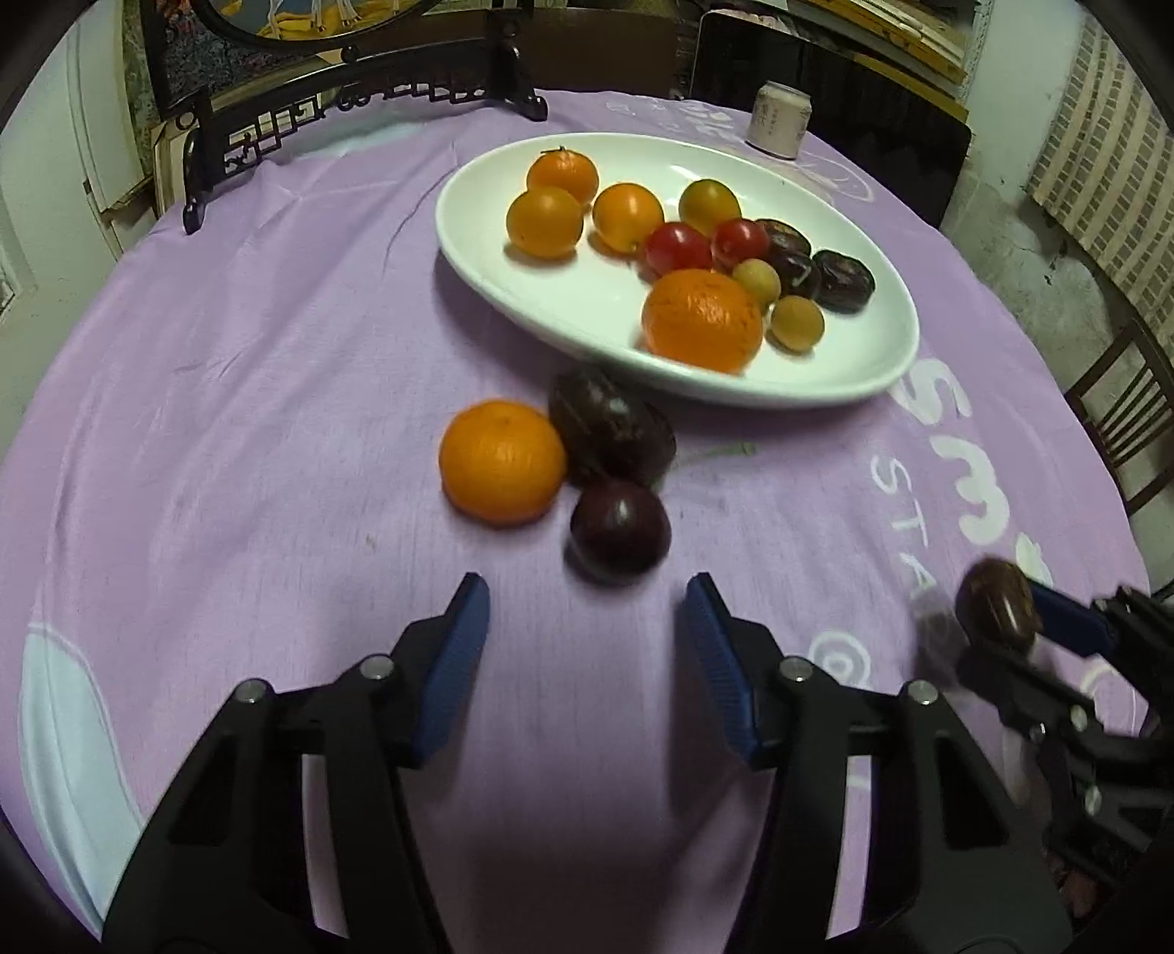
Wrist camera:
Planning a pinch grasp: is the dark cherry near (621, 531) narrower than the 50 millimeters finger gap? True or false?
true
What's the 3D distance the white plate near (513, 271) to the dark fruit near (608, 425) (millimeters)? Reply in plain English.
I get 112 millimeters.
